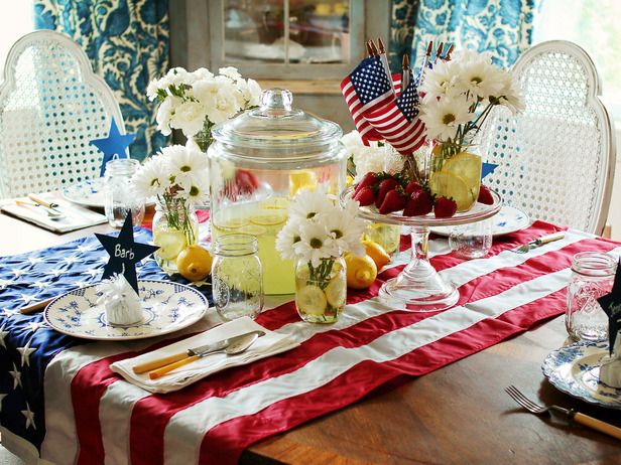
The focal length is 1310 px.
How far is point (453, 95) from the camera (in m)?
1.86
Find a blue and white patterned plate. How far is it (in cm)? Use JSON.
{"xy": [154, 308], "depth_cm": 190.7}
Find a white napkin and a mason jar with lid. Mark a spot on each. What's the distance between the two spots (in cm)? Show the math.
White napkin: at (207, 361), depth ~ 174.8 cm
Mason jar with lid: at (270, 175), depth ~ 198.6 cm
Difference across the image ~ 27.1 cm
Depth difference = 198.6 - 174.8 = 23.8 cm
Distance = sqrt(difference across the image**2 + depth difference**2) = sqrt(27.1**2 + 23.8**2) = 36.1 cm
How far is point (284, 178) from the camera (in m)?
2.00
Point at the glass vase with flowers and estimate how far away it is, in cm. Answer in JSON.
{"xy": [461, 121], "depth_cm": 185.7}
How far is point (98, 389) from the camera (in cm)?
170.8
